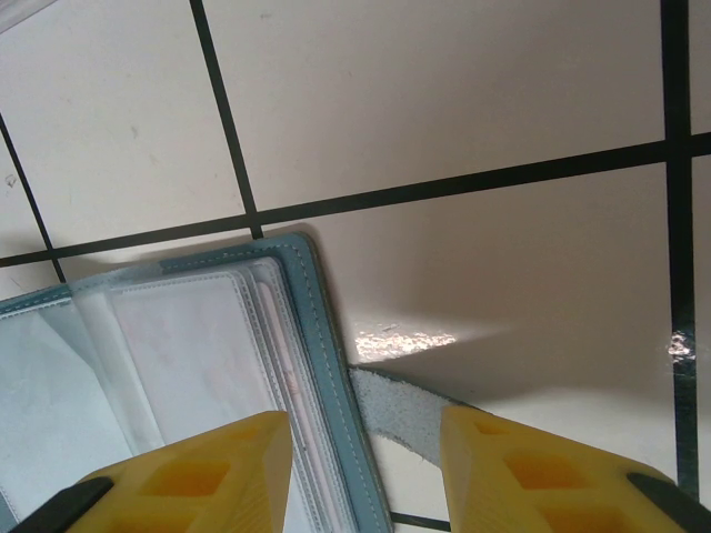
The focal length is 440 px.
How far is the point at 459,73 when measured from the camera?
92 mm

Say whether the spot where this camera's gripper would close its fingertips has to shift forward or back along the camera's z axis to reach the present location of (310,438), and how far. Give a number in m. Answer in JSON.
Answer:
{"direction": "forward", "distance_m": 0.037}

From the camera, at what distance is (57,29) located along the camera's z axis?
5.22 inches

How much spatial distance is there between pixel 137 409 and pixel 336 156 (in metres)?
0.118

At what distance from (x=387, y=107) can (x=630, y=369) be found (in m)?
0.080

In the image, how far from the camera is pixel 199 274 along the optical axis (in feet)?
0.407

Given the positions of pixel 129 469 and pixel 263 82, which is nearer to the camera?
pixel 129 469

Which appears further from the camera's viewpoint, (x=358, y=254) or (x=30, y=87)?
(x=30, y=87)

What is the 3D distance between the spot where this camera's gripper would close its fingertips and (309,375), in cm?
3.7

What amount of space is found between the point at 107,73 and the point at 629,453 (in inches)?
6.87

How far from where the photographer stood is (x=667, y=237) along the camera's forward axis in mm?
86

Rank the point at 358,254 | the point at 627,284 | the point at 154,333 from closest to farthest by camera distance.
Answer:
the point at 627,284
the point at 358,254
the point at 154,333

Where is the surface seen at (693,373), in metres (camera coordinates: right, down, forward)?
(0.071, 0.022, 0.091)

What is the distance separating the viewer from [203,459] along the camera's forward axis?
0.230 ft

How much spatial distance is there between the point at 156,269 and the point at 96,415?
6.5 cm

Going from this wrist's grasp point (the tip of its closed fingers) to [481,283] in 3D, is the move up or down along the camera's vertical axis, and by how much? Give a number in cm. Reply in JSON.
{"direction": "up", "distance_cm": 3.1}

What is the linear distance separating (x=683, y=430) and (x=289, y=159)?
11.2 cm

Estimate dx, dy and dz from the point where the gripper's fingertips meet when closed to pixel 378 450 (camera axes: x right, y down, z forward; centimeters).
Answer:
(0.5, 2.0, 4.0)

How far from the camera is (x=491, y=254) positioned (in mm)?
101

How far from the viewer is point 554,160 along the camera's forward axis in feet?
0.294

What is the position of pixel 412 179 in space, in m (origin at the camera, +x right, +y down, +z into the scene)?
(0.013, -0.022, 0.103)

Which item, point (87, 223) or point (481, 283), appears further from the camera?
point (87, 223)

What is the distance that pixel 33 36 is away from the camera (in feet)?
0.451

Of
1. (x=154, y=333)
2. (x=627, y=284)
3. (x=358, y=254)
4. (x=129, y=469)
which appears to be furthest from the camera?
(x=154, y=333)

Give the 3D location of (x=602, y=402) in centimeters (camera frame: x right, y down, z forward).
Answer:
(5.7, 3.0, 10.1)

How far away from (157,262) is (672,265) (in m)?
0.142

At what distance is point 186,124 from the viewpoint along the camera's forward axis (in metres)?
0.124
